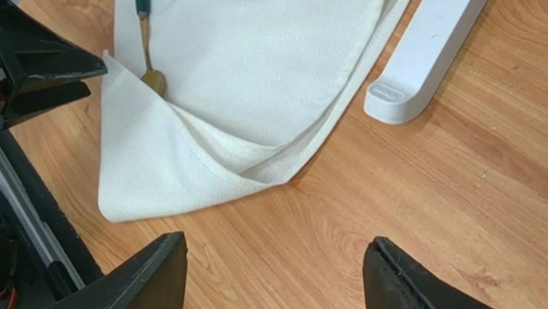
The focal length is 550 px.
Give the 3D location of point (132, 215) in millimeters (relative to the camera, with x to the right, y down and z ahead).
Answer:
(-115, 50, 444)

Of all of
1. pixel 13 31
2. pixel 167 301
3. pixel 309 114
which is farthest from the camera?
pixel 13 31

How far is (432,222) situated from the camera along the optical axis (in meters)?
0.32

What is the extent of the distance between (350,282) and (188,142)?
0.17m

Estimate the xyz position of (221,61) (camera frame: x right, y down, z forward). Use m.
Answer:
(-0.042, -0.074, 0.445)

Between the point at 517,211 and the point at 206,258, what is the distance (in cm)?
22.2

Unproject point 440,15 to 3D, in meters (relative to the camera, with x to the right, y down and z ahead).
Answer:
(0.098, -0.082, 0.329)

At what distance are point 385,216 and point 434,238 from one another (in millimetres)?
34

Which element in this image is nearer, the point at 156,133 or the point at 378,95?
the point at 378,95

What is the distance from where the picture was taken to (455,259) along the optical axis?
1.021 feet

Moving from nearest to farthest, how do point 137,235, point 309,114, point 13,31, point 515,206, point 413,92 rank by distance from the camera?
point 515,206
point 413,92
point 309,114
point 13,31
point 137,235

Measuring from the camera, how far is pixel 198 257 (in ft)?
1.37

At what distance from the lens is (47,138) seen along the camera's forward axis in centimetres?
56.1

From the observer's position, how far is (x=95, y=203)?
498mm

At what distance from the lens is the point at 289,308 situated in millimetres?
363

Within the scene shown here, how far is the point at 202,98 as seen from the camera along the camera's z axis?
44.8 cm

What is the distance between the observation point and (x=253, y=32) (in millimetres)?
432

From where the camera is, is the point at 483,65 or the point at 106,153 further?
the point at 106,153

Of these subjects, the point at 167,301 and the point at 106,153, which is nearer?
the point at 167,301

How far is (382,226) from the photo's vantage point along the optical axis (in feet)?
1.12

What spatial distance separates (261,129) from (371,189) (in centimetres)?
10.0

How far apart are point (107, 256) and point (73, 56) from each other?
6.68 inches

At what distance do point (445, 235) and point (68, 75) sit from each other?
0.30 metres
